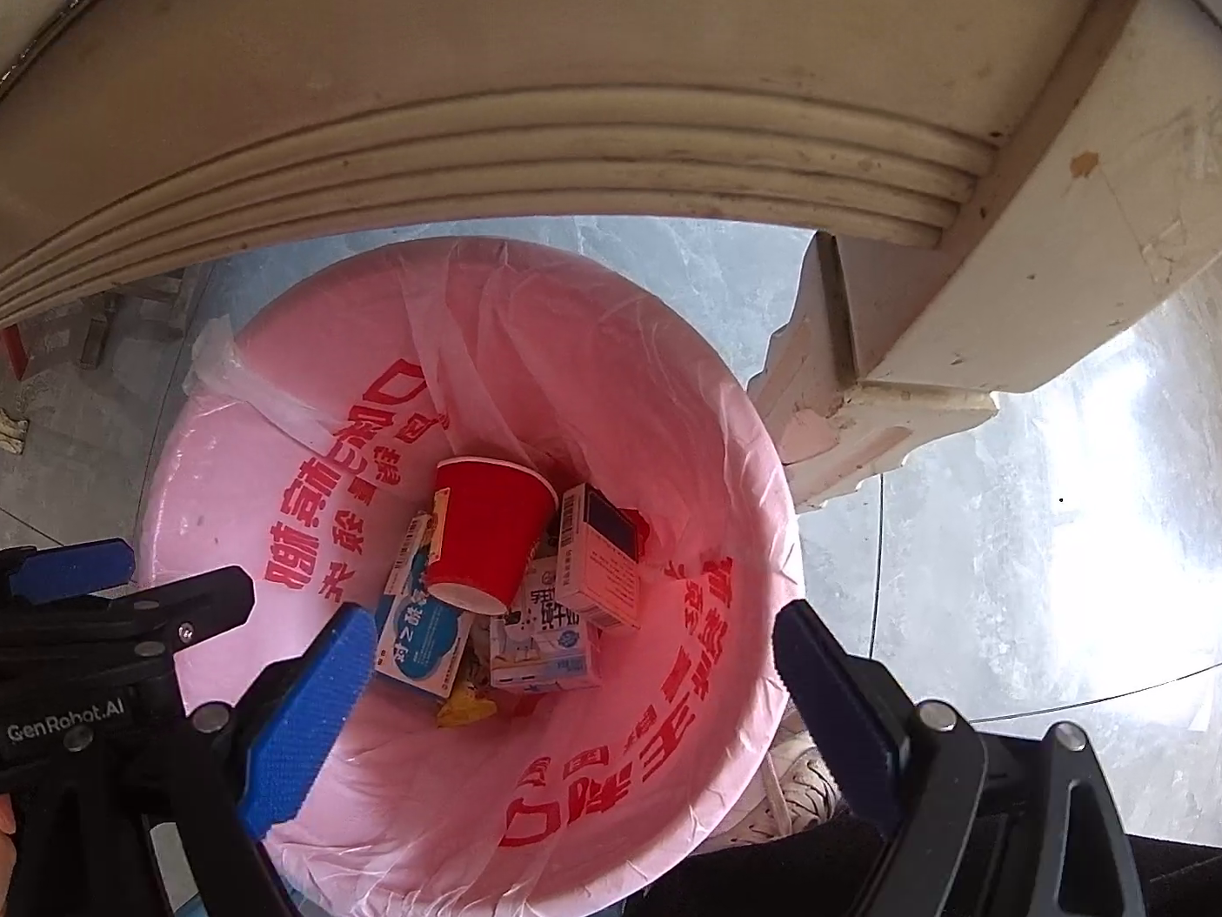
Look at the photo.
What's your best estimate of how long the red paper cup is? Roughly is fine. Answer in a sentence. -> It's about 10 cm long.
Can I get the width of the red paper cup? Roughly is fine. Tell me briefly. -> Somewhere near 6 cm.
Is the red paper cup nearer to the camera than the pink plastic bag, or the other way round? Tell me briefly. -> The pink plastic bag.
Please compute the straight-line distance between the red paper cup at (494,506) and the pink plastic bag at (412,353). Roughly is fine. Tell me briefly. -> Somewhere around 12 cm.
